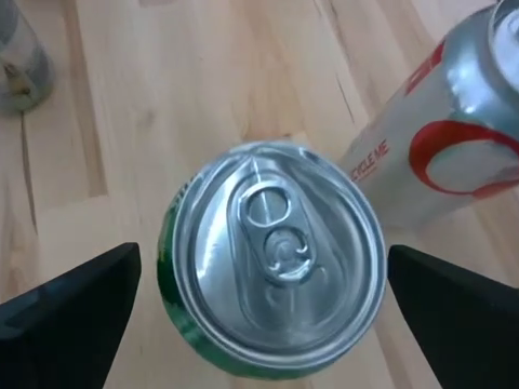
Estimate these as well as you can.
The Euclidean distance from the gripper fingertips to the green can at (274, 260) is 1.1 inches.
